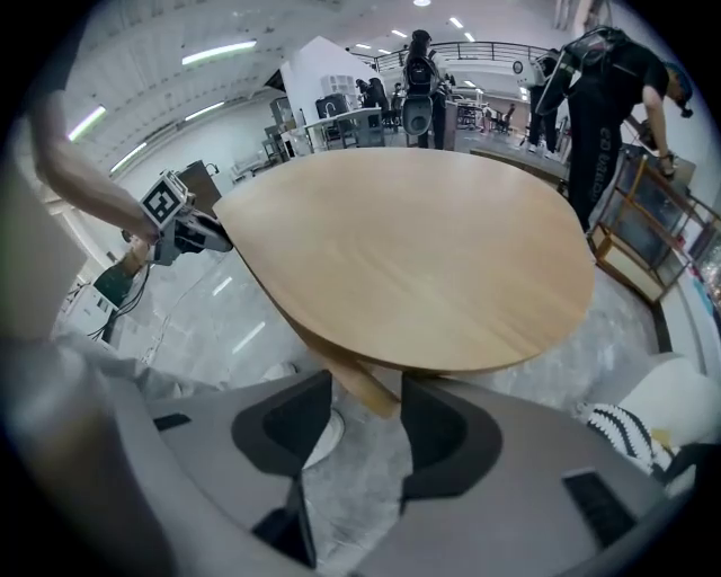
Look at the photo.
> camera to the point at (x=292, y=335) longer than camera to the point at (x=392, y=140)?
no
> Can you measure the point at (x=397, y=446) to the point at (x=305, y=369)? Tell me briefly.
It comes to 35.8 centimeters.
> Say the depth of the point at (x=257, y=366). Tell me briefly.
54.6 centimeters or so.
